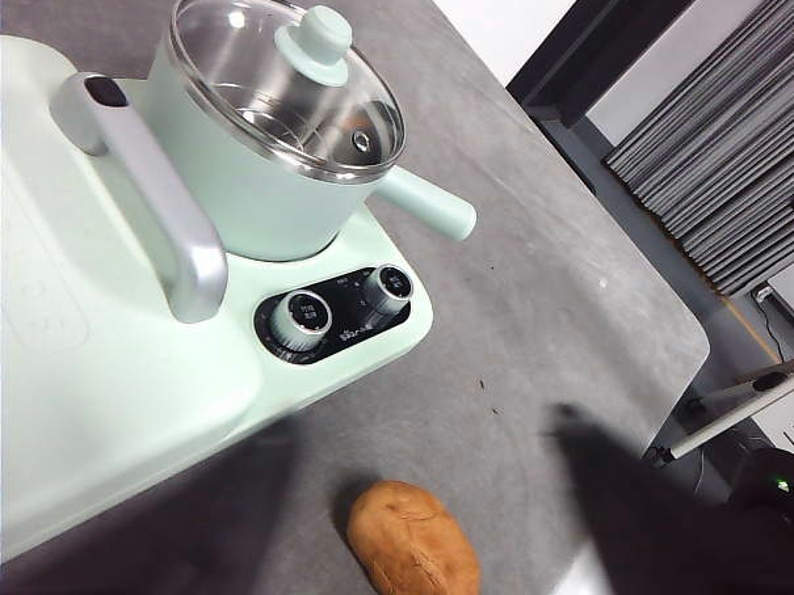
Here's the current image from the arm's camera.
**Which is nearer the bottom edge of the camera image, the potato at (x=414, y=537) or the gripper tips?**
The potato at (x=414, y=537) is closer to the bottom edge than the gripper tips.

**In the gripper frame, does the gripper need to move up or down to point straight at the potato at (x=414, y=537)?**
Move down.

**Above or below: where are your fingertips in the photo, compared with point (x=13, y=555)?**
The fingertips appear above point (x=13, y=555) in the photo.

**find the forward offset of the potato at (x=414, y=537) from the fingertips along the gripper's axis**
It's 17.8 cm.

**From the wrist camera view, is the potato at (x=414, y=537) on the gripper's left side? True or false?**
true

